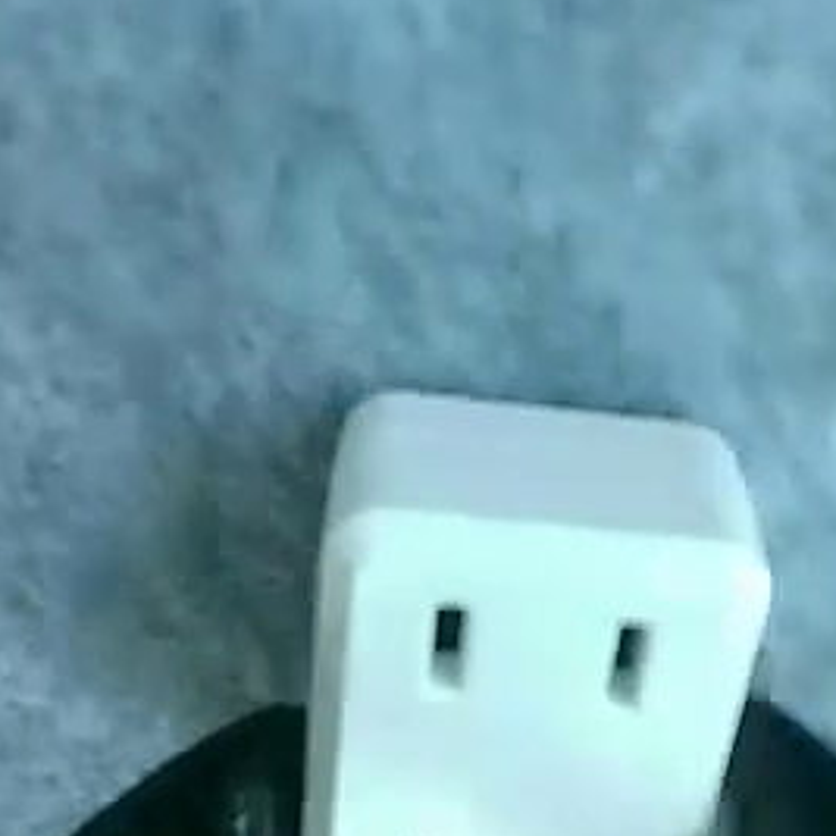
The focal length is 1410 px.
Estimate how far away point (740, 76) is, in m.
0.10
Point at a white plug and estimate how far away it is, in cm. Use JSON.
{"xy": [540, 596], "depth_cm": 8.9}
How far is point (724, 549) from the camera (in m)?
0.09
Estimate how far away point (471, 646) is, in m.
0.09
